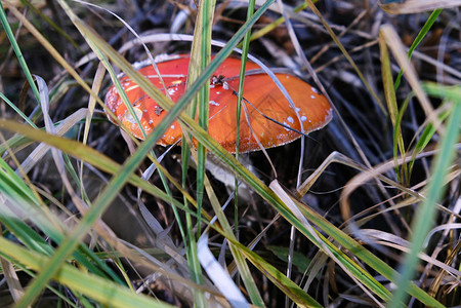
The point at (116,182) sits 189 millimetres from the camera.
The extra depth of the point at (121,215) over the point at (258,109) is 55 millimetres.
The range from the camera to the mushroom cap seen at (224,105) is 291 millimetres.
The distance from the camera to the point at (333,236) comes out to 240 millimetres.
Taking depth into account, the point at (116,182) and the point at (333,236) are 105 millimetres apart.
